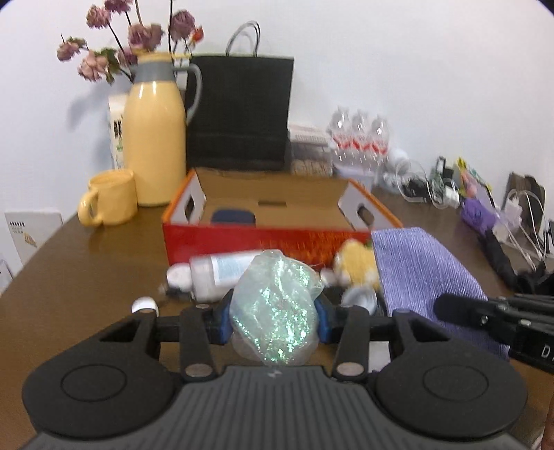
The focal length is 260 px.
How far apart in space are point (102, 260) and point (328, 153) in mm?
532

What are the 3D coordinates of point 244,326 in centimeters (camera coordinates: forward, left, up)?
(11.1, 1.4, -4.3)

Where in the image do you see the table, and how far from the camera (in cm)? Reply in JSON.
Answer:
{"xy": [87, 276], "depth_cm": 28.3}

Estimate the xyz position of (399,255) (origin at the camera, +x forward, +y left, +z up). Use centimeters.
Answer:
(17.5, -9.1, -1.8)

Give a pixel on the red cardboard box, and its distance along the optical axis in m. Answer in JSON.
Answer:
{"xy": [269, 239], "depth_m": 0.314}

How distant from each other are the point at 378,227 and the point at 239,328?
349 millimetres

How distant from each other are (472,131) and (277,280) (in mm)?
1031

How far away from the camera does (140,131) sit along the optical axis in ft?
1.364

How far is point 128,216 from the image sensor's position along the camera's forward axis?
43.0 cm

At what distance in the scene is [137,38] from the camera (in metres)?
0.361

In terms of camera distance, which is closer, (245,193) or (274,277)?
(274,277)

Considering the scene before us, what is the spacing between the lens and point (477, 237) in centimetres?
51.9

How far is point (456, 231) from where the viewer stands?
1.758 feet

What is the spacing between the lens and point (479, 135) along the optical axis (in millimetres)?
721

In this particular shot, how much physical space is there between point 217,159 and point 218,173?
0.137 metres

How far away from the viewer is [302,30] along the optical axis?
1.815 ft

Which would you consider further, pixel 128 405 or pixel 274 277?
pixel 274 277

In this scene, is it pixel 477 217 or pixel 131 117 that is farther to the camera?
pixel 477 217

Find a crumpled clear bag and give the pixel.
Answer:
[274,307]

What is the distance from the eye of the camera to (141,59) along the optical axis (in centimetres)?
37.1
